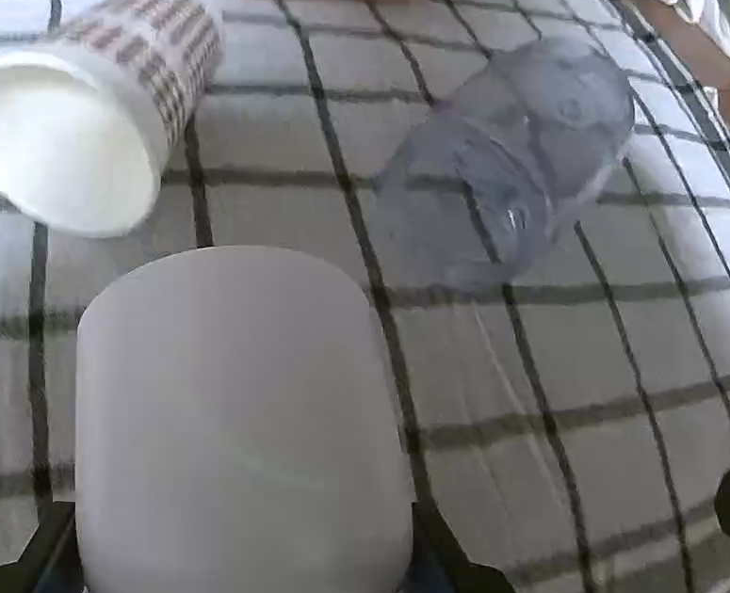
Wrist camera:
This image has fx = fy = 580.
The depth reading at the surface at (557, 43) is 23 cm.
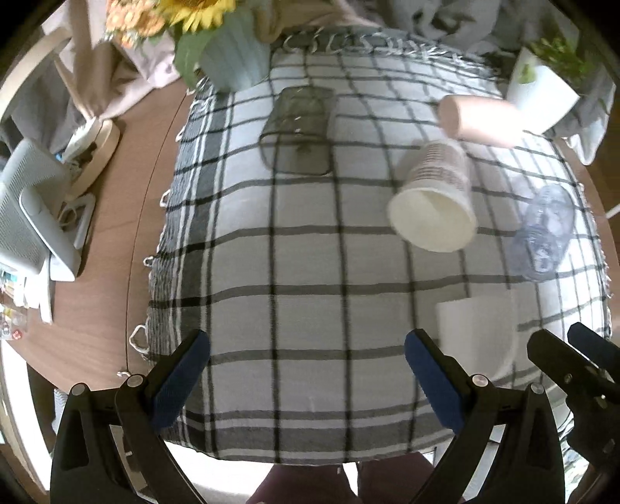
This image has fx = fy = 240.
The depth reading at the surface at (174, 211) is 23 cm.
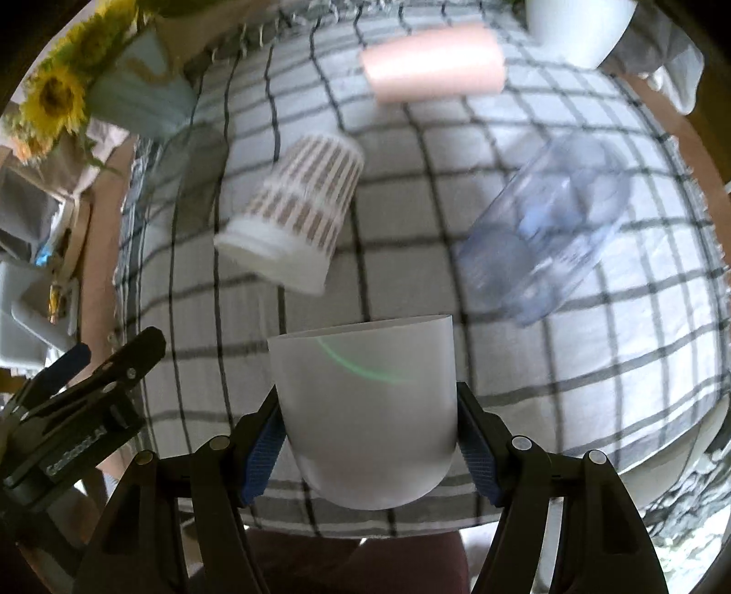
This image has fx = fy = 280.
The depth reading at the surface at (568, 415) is 15 cm.
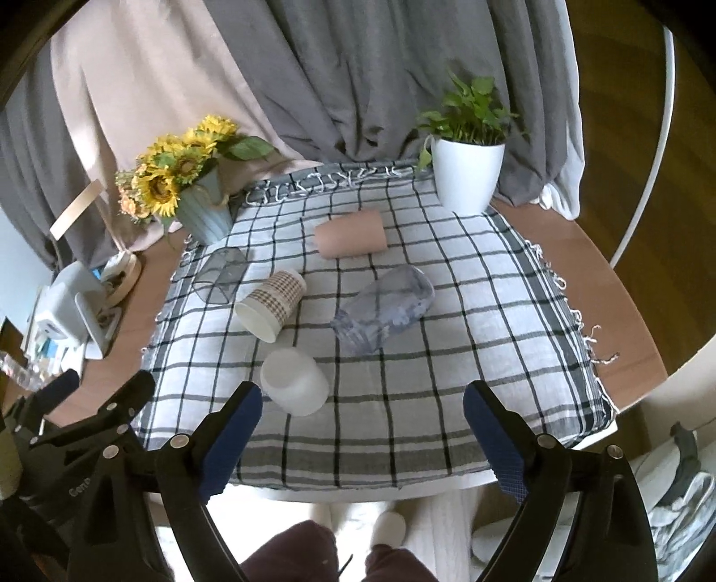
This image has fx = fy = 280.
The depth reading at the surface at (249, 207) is 63 cm.
